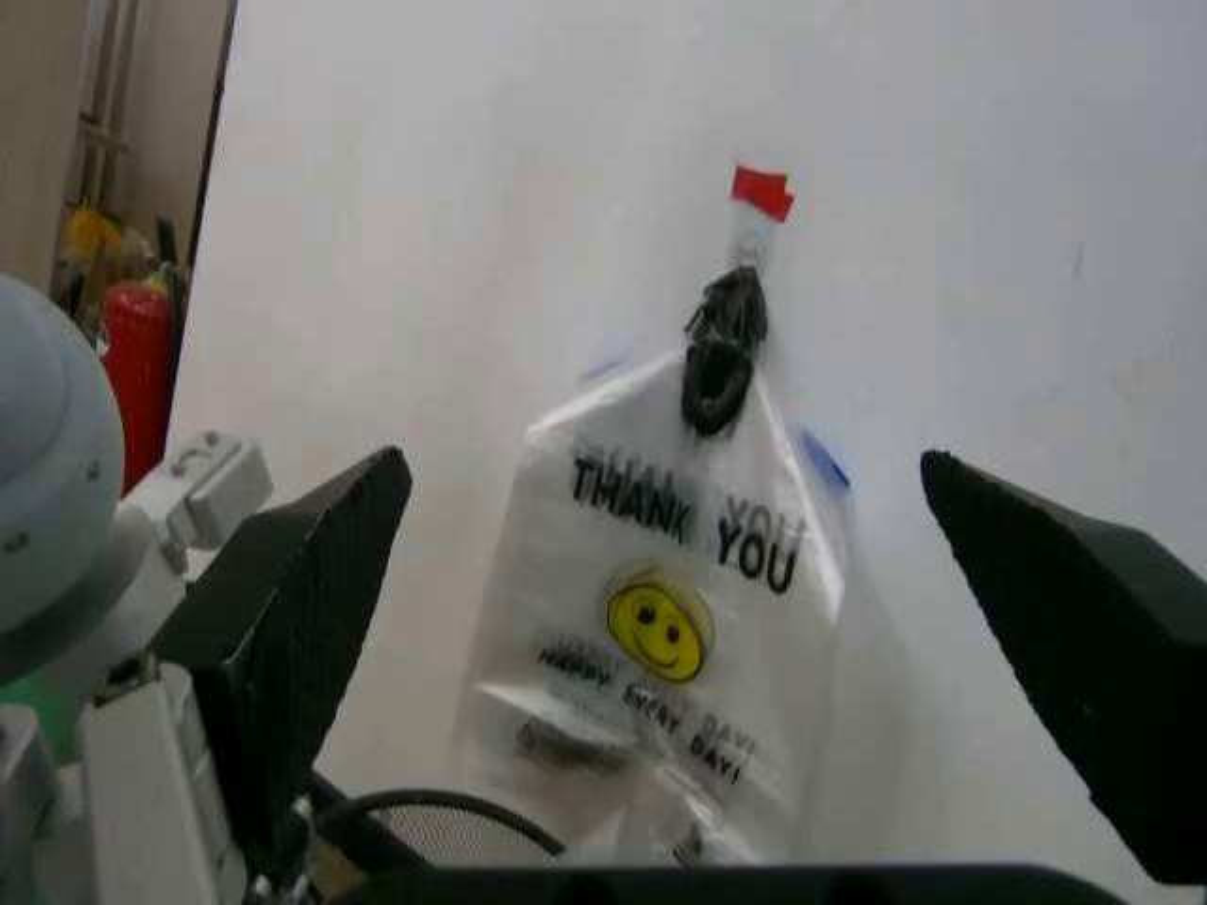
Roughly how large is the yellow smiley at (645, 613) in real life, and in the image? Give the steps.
Real size ≈ 10.5 cm
Endpoints: (611, 591), (707, 654)
Size in pixels = √((707 − 611)² + (654 − 591)²) = 115 px
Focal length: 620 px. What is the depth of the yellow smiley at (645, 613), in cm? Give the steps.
Distance from the camera = focal length × real size / size in pixels = 620 × 10.5 / 115 = 56.6 cm
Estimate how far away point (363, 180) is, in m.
0.78
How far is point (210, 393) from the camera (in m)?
0.87
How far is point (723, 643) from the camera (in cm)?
54.6
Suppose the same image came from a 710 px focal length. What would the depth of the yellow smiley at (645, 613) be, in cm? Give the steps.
Distance from the camera = focal length × real size / size in pixels = 710 × 10.5 / 115 = 64.8 cm
